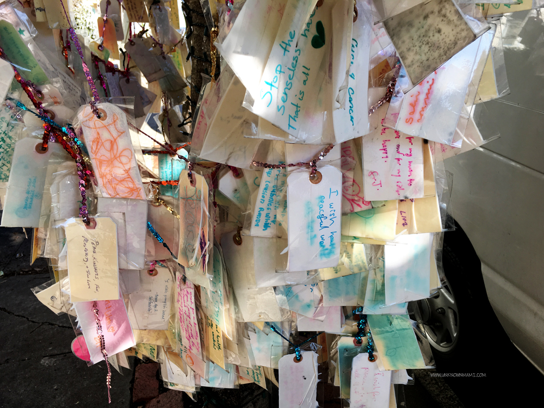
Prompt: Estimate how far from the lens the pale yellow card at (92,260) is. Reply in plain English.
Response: The distance between the lens and the pale yellow card at (92,260) is 558 millimeters.

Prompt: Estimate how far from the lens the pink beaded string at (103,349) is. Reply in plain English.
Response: The distance between the lens and the pink beaded string at (103,349) is 637 millimeters.

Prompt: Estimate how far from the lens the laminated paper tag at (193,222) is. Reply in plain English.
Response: The distance between the lens and the laminated paper tag at (193,222) is 558 millimeters.

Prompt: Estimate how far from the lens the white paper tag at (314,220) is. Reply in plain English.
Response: The distance between the lens and the white paper tag at (314,220) is 510 millimeters.

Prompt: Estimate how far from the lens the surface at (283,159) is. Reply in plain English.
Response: The distance between the lens and the surface at (283,159) is 515 millimeters.

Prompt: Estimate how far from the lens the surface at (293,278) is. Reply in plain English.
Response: The distance between the lens and the surface at (293,278) is 565 millimeters.

